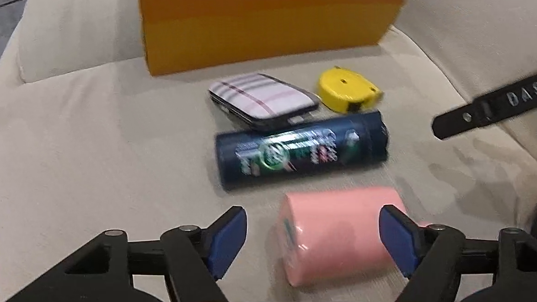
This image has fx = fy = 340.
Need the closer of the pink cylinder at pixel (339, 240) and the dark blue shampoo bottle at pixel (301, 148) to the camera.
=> the pink cylinder
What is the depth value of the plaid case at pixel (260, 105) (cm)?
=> approx. 23.8 cm
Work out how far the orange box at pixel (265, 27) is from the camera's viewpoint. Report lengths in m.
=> approx. 0.324 m
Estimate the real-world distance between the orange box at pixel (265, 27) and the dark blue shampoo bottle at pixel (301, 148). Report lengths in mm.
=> approx. 150 mm
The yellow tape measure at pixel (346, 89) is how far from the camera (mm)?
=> approx. 309 mm
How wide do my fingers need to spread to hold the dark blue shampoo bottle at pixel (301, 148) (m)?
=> approx. 0.034 m
